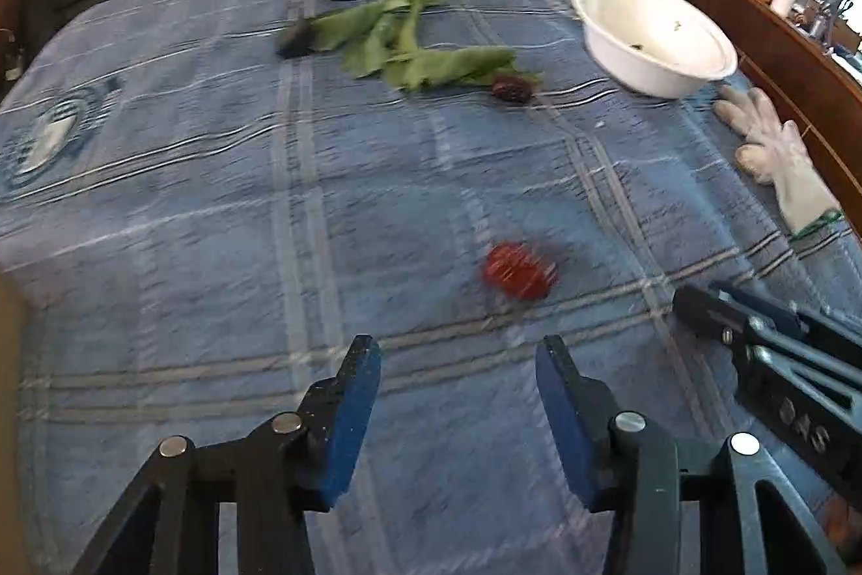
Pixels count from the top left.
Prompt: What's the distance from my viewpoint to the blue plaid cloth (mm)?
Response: 150

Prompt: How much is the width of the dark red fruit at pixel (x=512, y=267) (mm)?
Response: 20

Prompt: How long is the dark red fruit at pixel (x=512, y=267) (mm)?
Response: 30

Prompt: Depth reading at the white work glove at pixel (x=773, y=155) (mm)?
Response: 233

